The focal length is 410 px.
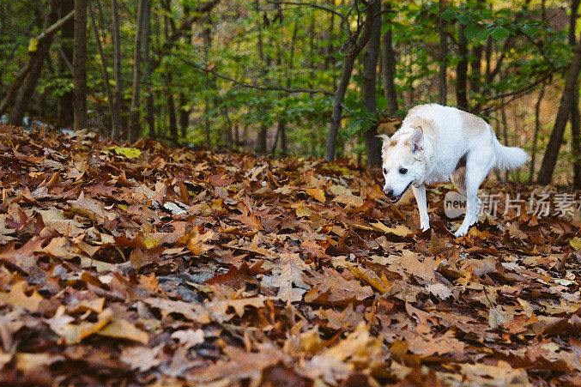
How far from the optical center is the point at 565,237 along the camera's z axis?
13.2 ft

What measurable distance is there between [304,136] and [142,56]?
231 inches

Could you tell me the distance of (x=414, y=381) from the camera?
4.77 ft

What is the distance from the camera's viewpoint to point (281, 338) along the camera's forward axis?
5.52 feet

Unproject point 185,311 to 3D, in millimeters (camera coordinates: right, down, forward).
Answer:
(-436, 494, 1709)

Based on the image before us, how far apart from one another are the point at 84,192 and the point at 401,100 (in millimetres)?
8135

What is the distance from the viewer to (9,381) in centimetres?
117

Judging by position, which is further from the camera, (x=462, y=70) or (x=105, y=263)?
(x=462, y=70)

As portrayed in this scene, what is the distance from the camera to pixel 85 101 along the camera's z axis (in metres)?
5.62

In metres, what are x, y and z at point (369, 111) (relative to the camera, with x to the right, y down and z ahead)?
(1.10, -1.14, 5.80)

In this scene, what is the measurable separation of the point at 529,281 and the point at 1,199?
11.6 feet

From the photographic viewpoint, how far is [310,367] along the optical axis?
56.7 inches

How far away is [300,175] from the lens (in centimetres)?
475

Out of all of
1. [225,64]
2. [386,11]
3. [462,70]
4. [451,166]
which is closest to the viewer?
[451,166]

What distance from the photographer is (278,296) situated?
6.63 feet

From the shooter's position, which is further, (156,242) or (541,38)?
(541,38)

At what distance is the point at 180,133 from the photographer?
15973mm

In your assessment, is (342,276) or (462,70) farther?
(462,70)

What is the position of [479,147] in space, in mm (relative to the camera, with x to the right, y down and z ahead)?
(1931, -472, 4235)

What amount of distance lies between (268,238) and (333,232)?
1.79 feet

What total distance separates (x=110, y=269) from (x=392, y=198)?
7.80 feet

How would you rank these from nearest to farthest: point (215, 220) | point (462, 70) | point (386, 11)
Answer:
point (215, 220) < point (386, 11) < point (462, 70)

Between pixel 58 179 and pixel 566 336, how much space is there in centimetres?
342
